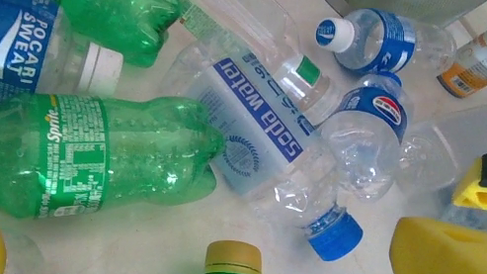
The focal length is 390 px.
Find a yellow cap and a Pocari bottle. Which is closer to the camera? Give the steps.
Yellow cap: at (227, 255), depth ≈ 19.7 cm
Pocari bottle: at (372, 41), depth ≈ 35.7 cm
Comparison: 19.7 < 35.7
Closer to the camera: yellow cap
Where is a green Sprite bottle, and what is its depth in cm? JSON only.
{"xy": [118, 5], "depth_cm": 24.3}
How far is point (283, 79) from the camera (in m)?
0.300
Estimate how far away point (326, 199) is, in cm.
23.7
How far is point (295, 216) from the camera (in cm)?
23.5
